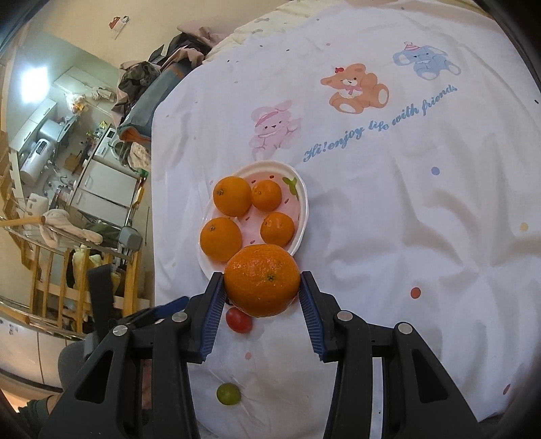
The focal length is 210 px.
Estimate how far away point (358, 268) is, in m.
0.196
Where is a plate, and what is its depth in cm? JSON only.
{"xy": [303, 216], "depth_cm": 24.2}
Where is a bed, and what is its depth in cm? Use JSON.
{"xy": [406, 220], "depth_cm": 17.7}
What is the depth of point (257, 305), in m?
0.104
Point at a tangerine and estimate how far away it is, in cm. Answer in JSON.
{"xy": [262, 280], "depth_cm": 10.3}
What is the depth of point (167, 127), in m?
0.503
